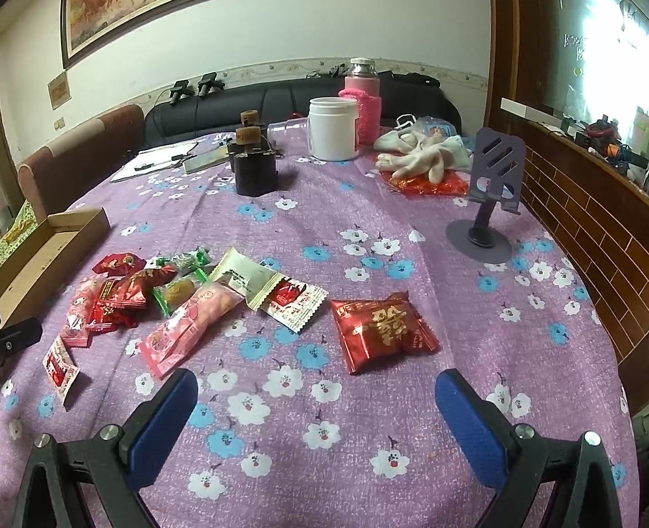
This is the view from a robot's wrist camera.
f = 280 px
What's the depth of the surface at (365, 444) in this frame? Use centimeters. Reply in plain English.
The estimated depth of the surface at (365, 444) from the camera is 13.5 cm.
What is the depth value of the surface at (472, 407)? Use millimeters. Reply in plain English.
The surface at (472, 407) appears at a camera distance of 74 mm.
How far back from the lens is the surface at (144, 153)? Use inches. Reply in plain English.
Measured from the camera, the surface at (144, 153) is 24.8 in away.
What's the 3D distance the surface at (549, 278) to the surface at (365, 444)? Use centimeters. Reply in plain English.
From the surface at (549, 278) to the surface at (365, 444) it is 24.3 cm.
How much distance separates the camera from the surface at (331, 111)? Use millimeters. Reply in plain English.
The distance from the camera to the surface at (331, 111) is 408 mm.
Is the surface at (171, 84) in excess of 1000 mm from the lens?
Yes.
